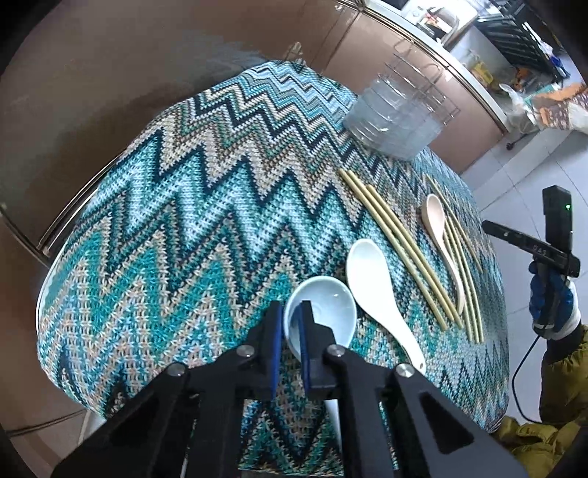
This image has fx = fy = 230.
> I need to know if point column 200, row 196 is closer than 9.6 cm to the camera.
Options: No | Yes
No
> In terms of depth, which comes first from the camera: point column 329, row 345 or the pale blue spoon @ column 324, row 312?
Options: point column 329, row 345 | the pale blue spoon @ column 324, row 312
point column 329, row 345
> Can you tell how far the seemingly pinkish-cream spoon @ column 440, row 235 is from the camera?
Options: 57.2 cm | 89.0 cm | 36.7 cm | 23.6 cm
23.6 cm
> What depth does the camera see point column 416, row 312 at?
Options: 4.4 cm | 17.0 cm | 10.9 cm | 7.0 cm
17.0 cm
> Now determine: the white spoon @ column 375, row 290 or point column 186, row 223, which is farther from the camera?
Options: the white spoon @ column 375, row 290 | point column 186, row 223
the white spoon @ column 375, row 290
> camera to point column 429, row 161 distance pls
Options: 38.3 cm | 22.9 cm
38.3 cm
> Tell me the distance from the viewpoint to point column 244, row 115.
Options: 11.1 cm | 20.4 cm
20.4 cm
